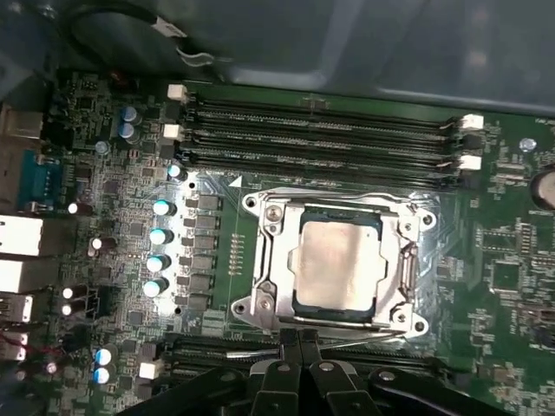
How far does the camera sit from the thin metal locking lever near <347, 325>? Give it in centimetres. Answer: 17.3 cm
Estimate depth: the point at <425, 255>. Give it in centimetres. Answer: 18.2 cm
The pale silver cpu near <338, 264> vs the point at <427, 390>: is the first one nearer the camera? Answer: no
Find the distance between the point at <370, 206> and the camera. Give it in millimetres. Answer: 180 mm
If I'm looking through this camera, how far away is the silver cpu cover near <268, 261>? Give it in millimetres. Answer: 176 mm
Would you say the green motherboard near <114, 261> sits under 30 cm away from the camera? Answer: yes
